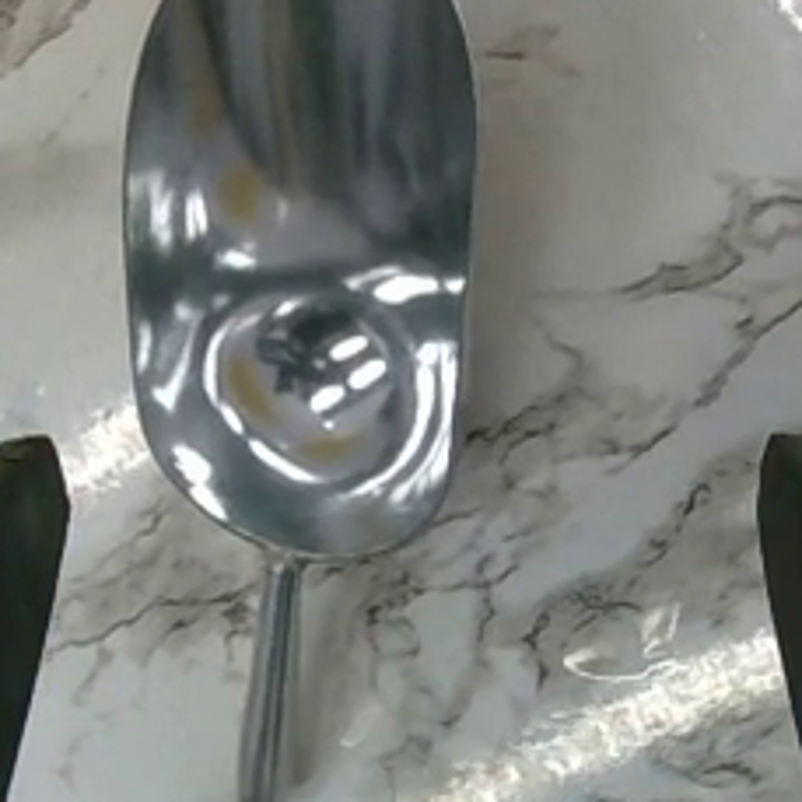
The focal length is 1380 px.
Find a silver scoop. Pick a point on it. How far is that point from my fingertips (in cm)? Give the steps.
Where the fingertips would meet: at (404, 473), depth: about 14.9 cm
Silver scoop: at (299, 134), depth: about 21.1 cm
Forward = object depth - fingertip depth = 21.1 - 14.9 = 6.2 cm
Right of the fingertips: about -1.9 cm
Down from the fingertips: about -4.3 cm
Distance = sqrt(forward^2 + right^2 + down^2) = sqrt(6.2^2 + (-1.9)^2 + (-4.3)^2) = 7.8 cm
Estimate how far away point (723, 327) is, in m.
0.249
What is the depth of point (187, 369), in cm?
23.6
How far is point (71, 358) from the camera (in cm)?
28.9
